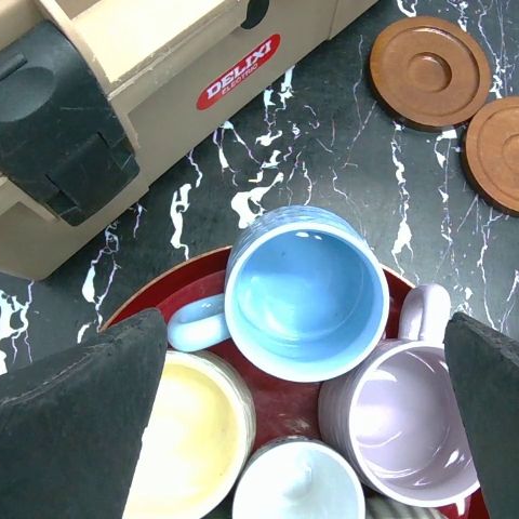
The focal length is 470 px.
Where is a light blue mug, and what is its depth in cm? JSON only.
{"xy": [302, 305], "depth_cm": 32.4}
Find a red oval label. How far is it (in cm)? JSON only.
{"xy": [233, 78], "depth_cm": 31.5}
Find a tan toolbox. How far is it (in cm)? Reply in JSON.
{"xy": [41, 100], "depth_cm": 16.5}
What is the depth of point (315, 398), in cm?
33.6
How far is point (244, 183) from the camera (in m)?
0.37
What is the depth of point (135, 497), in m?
0.24
